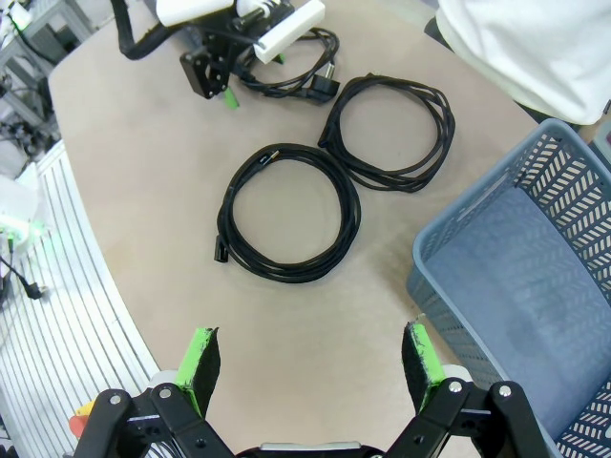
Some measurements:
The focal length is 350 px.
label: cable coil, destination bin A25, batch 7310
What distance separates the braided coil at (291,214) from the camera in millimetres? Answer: 405 mm
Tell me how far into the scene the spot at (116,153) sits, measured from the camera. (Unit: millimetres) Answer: 481 mm
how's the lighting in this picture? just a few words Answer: bright, a bit washed out on the left
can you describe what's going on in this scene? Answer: a gripper with green-edged fingers is held over a beige tabletop with coiled black cables on it. a blue-grey plastic basket sits on the right, with some white fabric-like material above it. at the top there's part of some black and white equipment, and a ribbed pale surface is off to the left.
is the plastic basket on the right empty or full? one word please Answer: empty
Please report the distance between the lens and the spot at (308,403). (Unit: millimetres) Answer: 337 mm
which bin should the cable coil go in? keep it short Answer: bin A25
